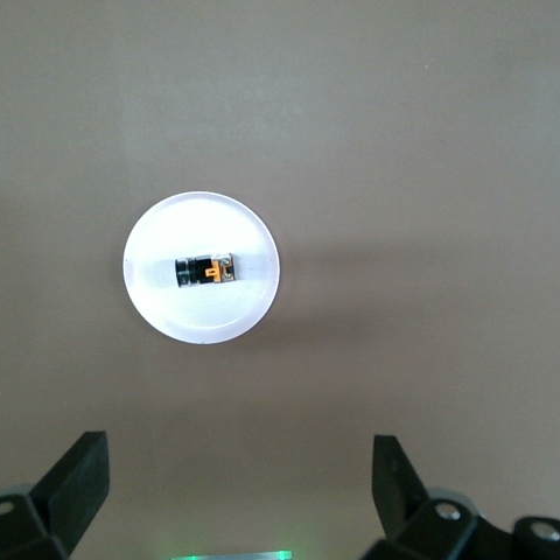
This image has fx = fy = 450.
- the component at (208, 268) left-right offset from the jaws: Left: 6.2 centimeters.
- fingertip plane to the component at (208, 268): 36.0 centimeters.
- Wrist-cam up/down from the gripper's centerline toward the component at (208, 268): Up.
